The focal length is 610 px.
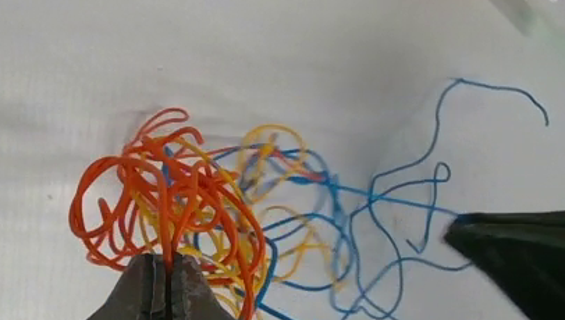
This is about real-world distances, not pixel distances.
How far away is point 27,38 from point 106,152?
64 millimetres

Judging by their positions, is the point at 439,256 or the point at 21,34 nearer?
the point at 21,34

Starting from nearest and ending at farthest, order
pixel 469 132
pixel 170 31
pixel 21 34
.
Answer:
1. pixel 21 34
2. pixel 170 31
3. pixel 469 132

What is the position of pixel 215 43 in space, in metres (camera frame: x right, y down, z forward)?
(-0.037, -0.061, 0.323)

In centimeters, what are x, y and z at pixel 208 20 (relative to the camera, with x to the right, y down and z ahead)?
(-4.0, -7.2, 31.9)

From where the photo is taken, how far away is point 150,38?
0.299 metres

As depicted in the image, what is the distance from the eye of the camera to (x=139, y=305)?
0.338ft

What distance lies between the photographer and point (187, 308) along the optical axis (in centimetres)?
10.3

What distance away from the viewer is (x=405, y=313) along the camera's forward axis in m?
0.439

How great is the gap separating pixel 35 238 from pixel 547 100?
0.405 meters

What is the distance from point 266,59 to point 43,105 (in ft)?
0.420

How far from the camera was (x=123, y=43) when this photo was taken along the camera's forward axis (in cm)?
29.1

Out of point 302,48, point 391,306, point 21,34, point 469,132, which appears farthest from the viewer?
point 469,132

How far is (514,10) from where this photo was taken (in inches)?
18.83

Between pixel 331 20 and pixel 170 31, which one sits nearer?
pixel 170 31

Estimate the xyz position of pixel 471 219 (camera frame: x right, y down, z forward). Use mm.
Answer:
(92, 30, 331)

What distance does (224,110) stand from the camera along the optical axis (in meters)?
0.330

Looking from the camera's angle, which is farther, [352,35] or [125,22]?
[352,35]

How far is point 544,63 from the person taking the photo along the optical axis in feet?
1.663

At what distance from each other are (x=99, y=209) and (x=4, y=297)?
60mm

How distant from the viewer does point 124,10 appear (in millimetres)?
289

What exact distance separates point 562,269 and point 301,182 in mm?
139

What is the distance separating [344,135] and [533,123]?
0.194 meters
